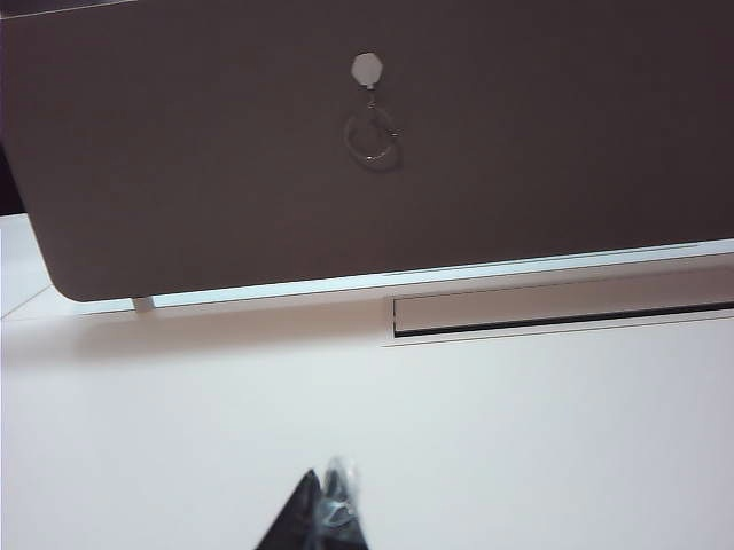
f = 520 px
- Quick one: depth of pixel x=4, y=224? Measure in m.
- 1.197 metres
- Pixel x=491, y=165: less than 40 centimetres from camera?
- no
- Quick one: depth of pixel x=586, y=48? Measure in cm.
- 52.2 centimetres
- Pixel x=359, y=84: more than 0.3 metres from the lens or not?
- yes
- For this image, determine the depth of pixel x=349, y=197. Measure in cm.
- 59.0 centimetres
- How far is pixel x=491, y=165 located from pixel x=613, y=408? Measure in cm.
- 28.9 centimetres
